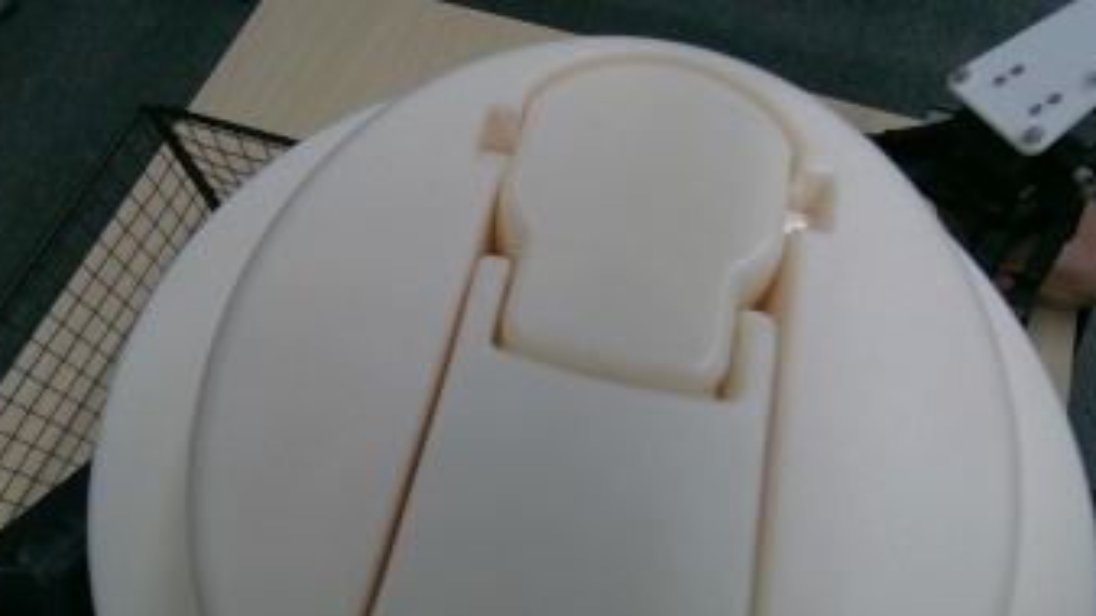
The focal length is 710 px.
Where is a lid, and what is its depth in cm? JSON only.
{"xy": [607, 423], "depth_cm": 6.2}
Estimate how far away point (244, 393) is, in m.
0.066
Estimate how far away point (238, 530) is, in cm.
6.1
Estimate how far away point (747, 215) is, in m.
0.070
